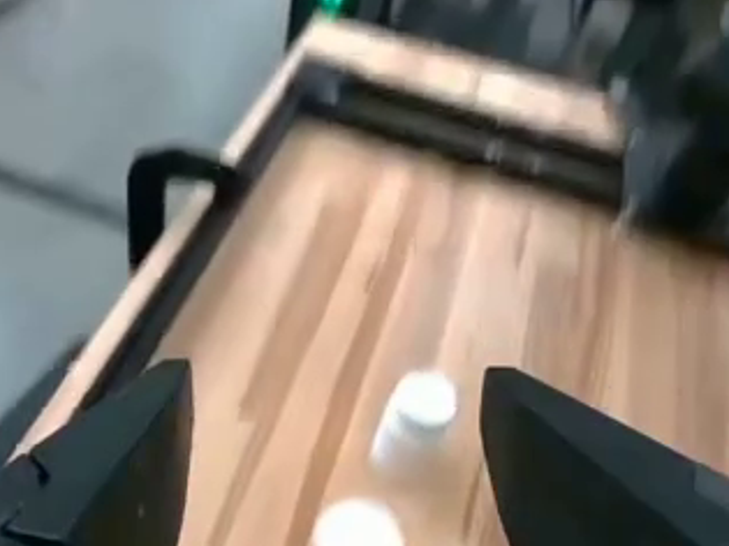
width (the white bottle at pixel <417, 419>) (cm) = 4
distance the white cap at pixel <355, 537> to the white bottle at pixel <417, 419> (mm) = 81
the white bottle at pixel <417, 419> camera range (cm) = 42
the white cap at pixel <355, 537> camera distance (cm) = 37
